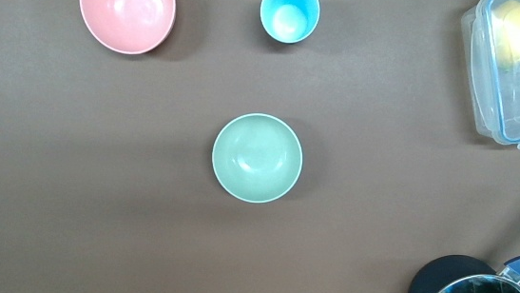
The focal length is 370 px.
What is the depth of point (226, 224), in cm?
63.2
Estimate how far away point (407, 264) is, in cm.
63.0
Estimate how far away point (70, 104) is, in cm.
60.1
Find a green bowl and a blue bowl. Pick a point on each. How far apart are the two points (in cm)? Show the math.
Green bowl: at (258, 154), depth ≈ 59.1 cm
Blue bowl: at (289, 5), depth ≈ 54.0 cm
Gap in the image plane ≈ 22.1 cm
Depth gap = 59.1 − 54.0 = 5.1 cm
Total distance = √(gap in the image plane² + depth gap²) = √(22.1² + 5.1²) = 22.7 cm
